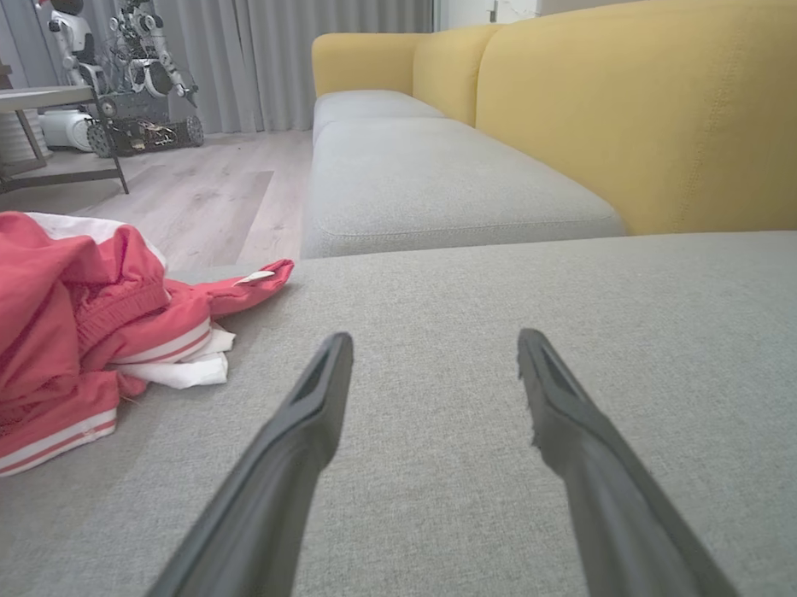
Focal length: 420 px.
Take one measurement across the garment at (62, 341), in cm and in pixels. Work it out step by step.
Actual size ~ 15.0 cm
Endpoints: (2, 213), (106, 435)
Size in the image = sqrt((106 - 2)**2 + (435 - 213)**2) = 245 px
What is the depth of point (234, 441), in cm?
24.5
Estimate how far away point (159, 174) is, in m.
2.25
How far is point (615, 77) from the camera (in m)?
0.79
